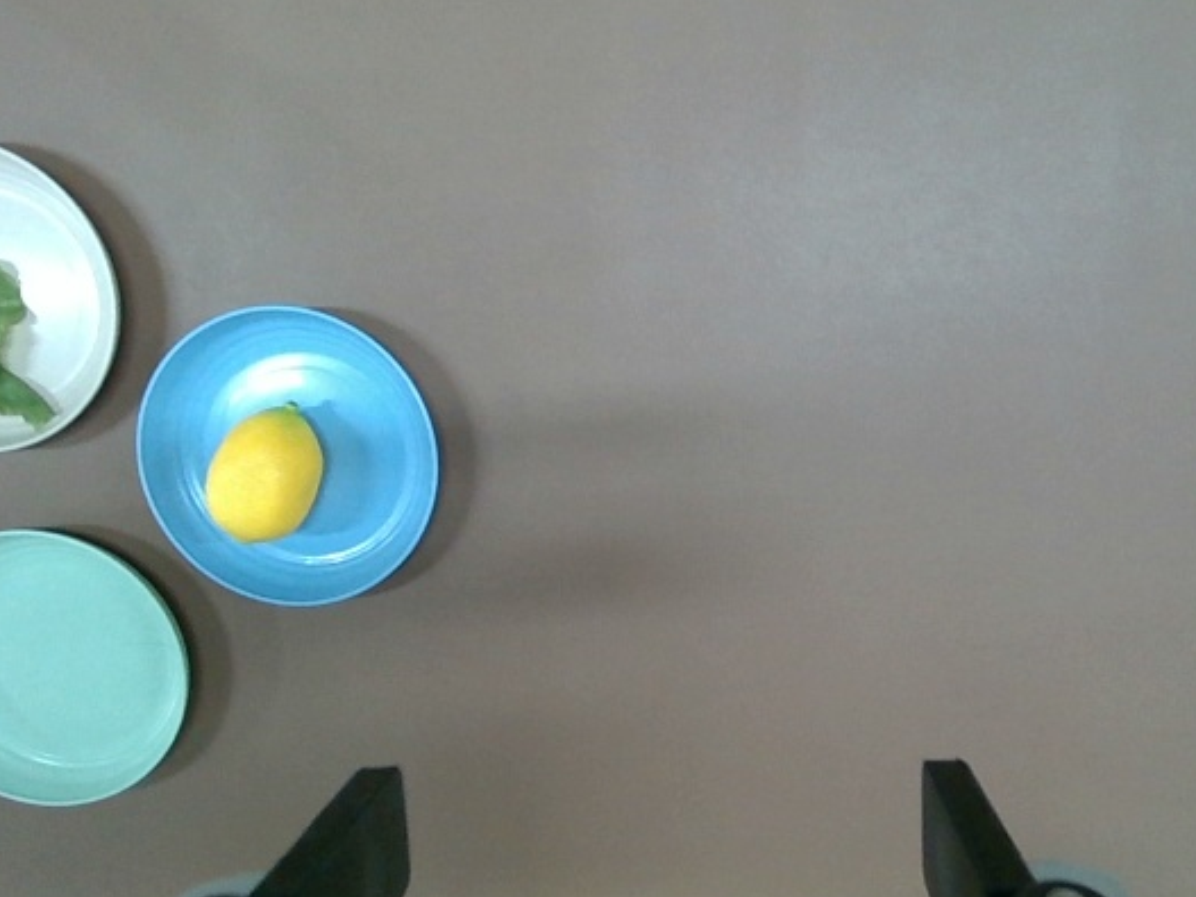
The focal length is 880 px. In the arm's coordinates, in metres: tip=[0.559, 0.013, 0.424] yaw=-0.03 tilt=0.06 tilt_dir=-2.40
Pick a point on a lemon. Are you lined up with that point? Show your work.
Lemon: at (262, 480)
Where the gripper would land: (728, 446)
Offset right in the image ≈ -0.276 m
Offset up in the image ≈ -0.008 m
Image right, in the arm's axes = (cos(yaw), sin(yaw)) = (cos(-0.03), sin(-0.03)) = (1.000, -0.030)
Image up, in the arm's axes = (-sin(yaw), cos(yaw)) = (0.030, 1.000)
Move = offset right * image right + offset up * image up = -0.276 * (1.000, -0.030) + (-0.008) * (0.030, 1.000) = (-0.276, 0.000) m
Target = tip + move = (0.559, 0.013) + (-0.276, 0.000) = (0.283, 0.013) m
Length of the move = sqrt((-0.276)^2 + 0.000^2) = 0.276 m
Lined up (within 0.02 m)? 0.276 >= 0.02, so no
